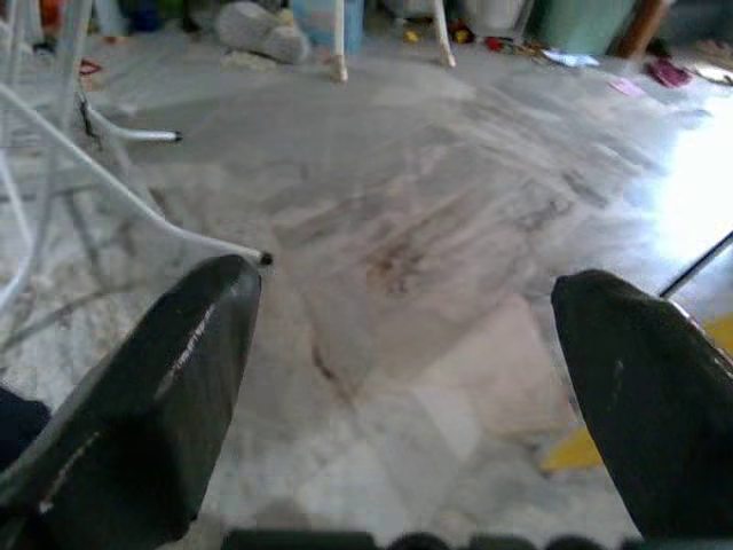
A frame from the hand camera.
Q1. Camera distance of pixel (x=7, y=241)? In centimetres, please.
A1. Roughly 97.2 centimeters.

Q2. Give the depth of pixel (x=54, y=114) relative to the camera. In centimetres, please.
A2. Roughly 70.2 centimeters.

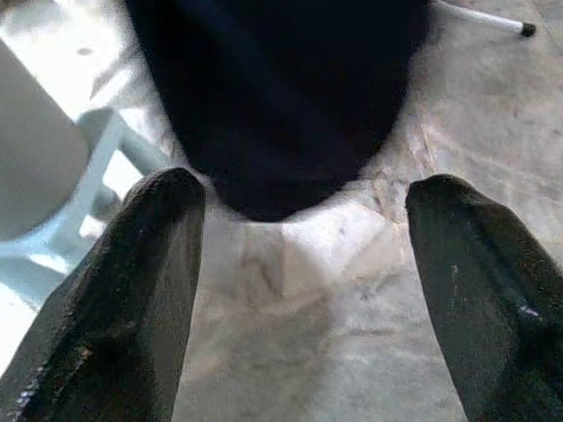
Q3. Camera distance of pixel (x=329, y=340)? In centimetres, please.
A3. Roughly 79.3 centimeters.

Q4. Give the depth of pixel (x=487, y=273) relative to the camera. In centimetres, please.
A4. Roughly 6.5 centimeters.

